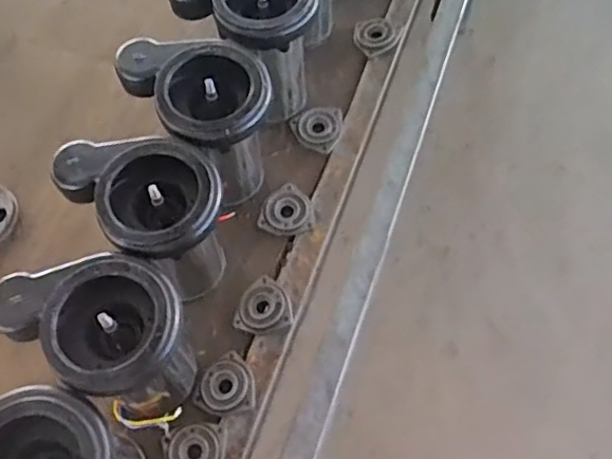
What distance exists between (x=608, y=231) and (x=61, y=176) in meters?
1.575

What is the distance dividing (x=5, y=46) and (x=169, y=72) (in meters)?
0.416

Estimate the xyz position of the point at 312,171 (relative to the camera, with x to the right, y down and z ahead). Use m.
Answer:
(0.007, -0.074, 0.806)

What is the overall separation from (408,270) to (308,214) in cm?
92.1

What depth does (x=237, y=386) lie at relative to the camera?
68.9 centimetres

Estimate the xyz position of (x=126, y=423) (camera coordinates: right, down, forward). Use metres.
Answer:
(-0.193, 0.208, 0.674)

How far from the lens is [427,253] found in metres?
1.665

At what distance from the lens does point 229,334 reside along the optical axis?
73.6cm

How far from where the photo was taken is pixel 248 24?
2.203 ft

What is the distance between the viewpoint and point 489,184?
70.26 inches

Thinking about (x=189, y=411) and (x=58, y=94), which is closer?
(x=189, y=411)

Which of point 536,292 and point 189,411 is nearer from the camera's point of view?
point 189,411

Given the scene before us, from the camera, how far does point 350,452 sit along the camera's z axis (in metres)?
1.514

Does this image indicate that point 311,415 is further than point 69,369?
Yes

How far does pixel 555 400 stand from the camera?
5.194 ft

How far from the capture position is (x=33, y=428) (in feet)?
1.782

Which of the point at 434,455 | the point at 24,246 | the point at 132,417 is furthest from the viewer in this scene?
the point at 434,455

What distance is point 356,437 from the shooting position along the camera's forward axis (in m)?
1.521

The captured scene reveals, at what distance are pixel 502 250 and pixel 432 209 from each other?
209 mm

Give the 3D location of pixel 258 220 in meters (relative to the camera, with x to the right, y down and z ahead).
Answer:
(-0.060, -0.011, 0.780)

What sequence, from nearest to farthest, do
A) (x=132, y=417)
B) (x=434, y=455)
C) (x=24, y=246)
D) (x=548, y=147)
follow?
(x=132, y=417) → (x=24, y=246) → (x=434, y=455) → (x=548, y=147)

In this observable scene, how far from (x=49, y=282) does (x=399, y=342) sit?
1.139m

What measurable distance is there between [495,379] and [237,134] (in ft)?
3.905
